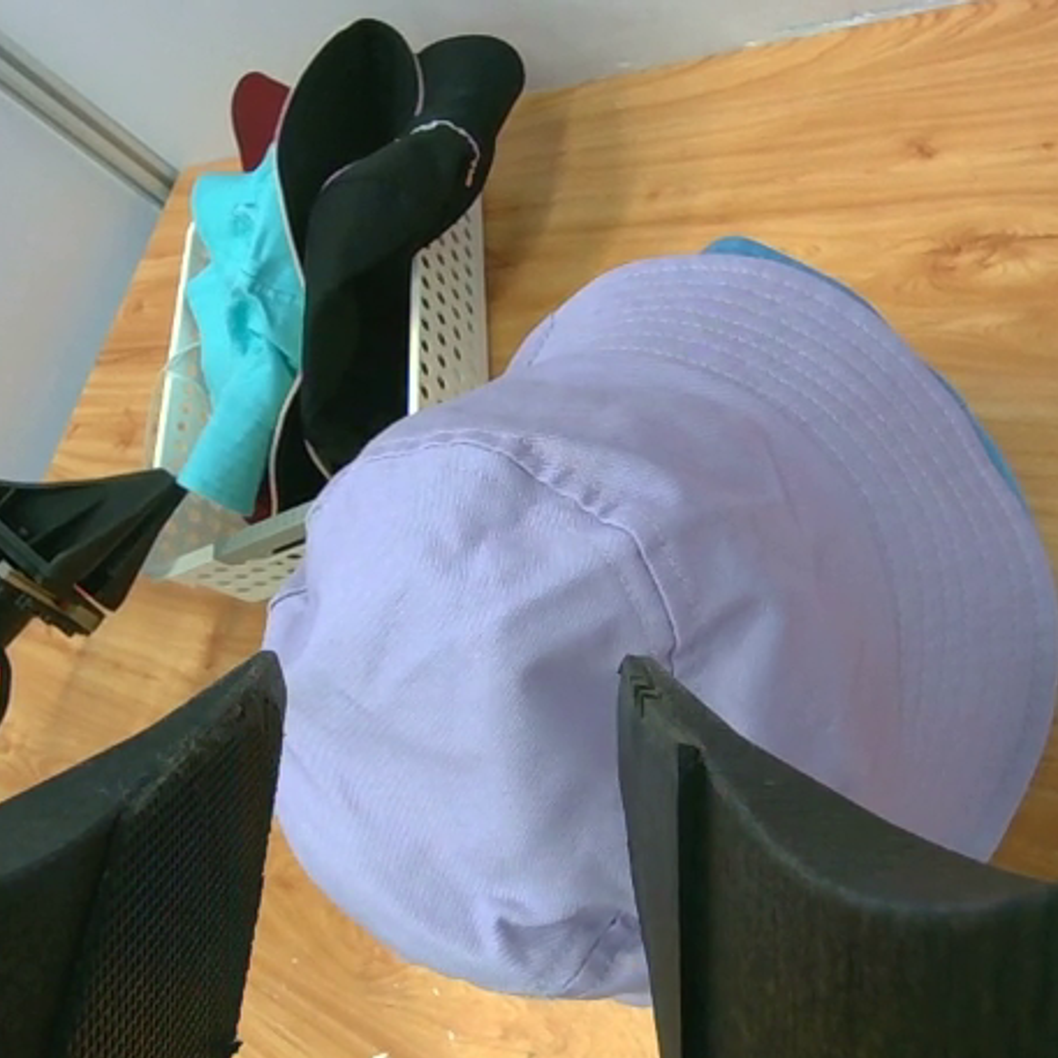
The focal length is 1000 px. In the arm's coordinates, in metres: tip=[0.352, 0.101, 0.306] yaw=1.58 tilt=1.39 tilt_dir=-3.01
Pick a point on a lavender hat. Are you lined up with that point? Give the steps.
Lavender hat: at (716, 498)
Spot straight below the gripper: (912, 913)
Error right in the picture ≈ 0.019 m (measured parallel to the ground, though from here the point appears left of the landing spot)
Error up in the picture ≈ 0.063 m
Picture right, in the arm's axes = (cos(yaw), sin(yaw)) = (cos(1.58), sin(1.58)) = (-0.009, 1.000)
Picture up, in the arm's axes = (-sin(yaw), cos(yaw)) = (-1.000, -0.009)
Move = error right × picture right + error up × picture up = 0.019 × (-0.009, 1.000) + 0.063 × (-1.000, -0.009) = (-0.063, 0.018) m
New position = tip + move = (0.352, 0.101) + (-0.063, 0.018) = (0.289, 0.119) m
Length of the move = √((-0.063)² + 0.018²) = 0.066 m
Lined up (within 0.02 m)? 0.066 ≥ 0.02, so no
